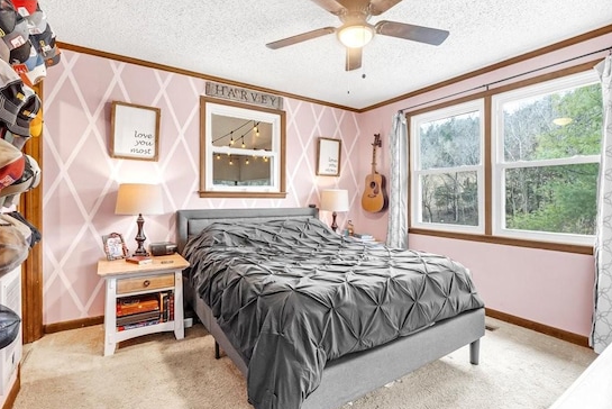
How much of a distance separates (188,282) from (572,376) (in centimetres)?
302

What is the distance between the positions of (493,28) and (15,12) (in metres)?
2.91

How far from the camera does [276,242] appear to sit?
3189 mm

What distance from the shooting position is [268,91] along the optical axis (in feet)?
13.2

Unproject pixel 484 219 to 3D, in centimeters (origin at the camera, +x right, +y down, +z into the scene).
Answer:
(185, 16, 336)

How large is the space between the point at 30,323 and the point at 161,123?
2.01 meters

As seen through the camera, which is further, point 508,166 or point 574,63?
point 508,166

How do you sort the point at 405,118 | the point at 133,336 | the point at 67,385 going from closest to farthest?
the point at 67,385 < the point at 133,336 < the point at 405,118

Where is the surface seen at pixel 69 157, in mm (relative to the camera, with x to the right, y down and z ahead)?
(-2052, -405, 2983)

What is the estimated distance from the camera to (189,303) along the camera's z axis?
10.2 feet

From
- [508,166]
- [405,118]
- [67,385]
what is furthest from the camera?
[405,118]

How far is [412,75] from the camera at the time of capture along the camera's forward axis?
3.54 m

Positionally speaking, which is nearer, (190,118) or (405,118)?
(190,118)

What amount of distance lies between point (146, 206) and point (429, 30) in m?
2.55

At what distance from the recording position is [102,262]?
2871mm

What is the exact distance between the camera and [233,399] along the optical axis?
6.47 ft

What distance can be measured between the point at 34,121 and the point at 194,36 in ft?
4.90

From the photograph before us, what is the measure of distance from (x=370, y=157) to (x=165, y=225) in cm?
280

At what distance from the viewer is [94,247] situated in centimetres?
309

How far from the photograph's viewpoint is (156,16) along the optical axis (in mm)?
2462

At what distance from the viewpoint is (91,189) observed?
10.1ft

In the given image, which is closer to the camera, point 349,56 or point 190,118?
point 349,56

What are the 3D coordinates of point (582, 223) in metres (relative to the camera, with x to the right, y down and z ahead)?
(2.35, 0.16, 2.73)
